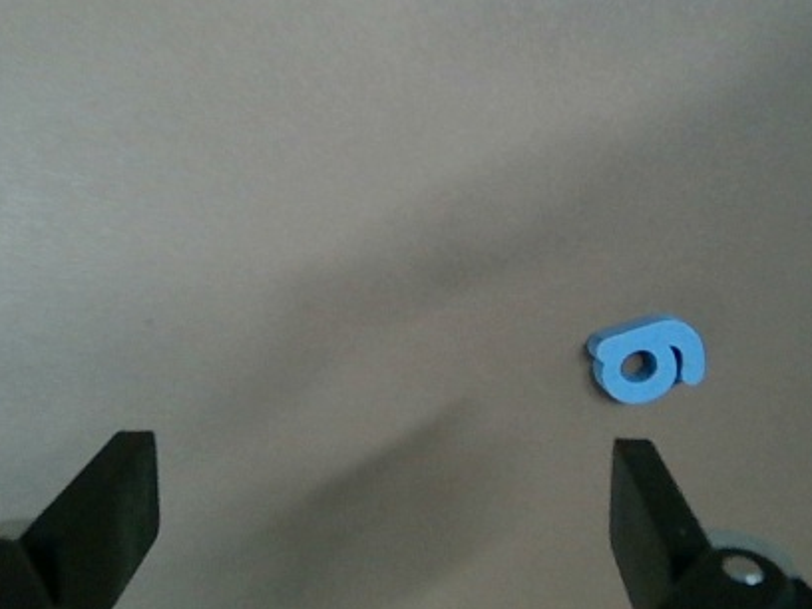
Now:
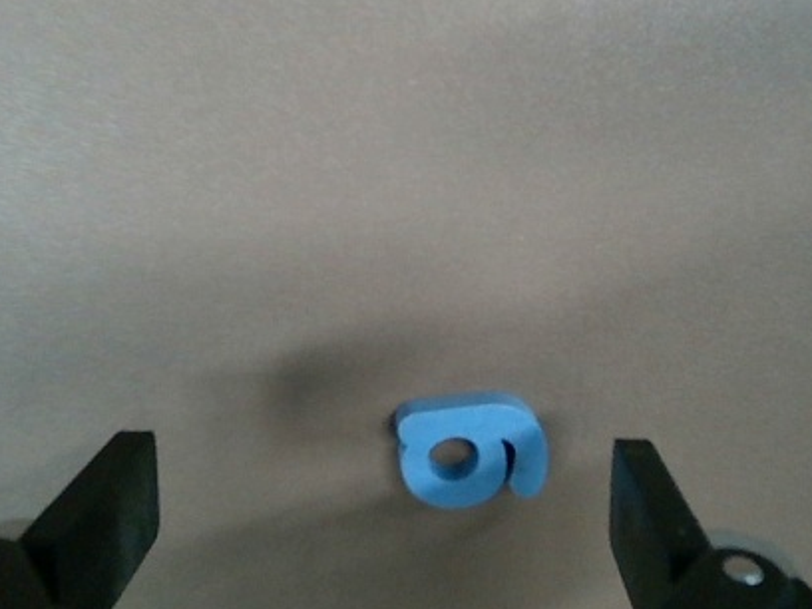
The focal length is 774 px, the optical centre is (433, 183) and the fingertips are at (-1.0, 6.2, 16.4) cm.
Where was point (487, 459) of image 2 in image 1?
[662, 362]
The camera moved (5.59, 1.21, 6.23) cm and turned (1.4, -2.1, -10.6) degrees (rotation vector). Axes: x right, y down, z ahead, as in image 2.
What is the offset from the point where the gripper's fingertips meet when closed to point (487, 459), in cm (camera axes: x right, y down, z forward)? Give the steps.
Same point in image 1: (662, 362)
Lens distortion: small
With the camera's turn undone = (662, 362) rotated by (-1.4, 2.1, 10.6) degrees = (655, 427)
Shift in x = 655 - 487 = 168 px
Pixels from centre = 655 - 433 = 222 px
Depth = (focal length * move right - pixels from centre * move ahead) / shift = (774 * 5.59 - 222 * 6.23) / 168 = (4326.66 - 1383.06) / 168 = 2943.6 / 168 = 17.5 cm
Right of the camera = (x - centre x) * depth / focal length = (487 - 433) * 17.5 / 774 = 1.2 cm
Down from the camera = (y - centre y) * depth / focal length = (459 - 183) * 17.5 / 774 = 6.2 cm
From the fingertips = (right, down, depth) - fingertips = (1.2, 6.2, 17.5) - (-1.0, 6.2, 16.4) = (2.2, 0.0, 1.1) cm
Would the fingertips close on that exact spot? maybe
